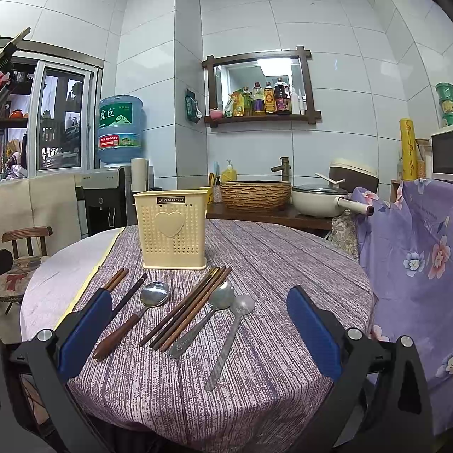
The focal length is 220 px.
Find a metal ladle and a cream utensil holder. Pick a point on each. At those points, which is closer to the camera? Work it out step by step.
Metal ladle: pixel (222, 296), depth: about 30.4 cm
Cream utensil holder: pixel (172, 218), depth: about 40.9 cm
Compare the depths: 30.4 < 40.9
Closer: metal ladle
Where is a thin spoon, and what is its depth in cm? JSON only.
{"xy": [242, 306], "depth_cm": 28.6}
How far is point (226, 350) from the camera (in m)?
0.214
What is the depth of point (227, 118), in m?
1.265
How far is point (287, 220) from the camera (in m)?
0.890
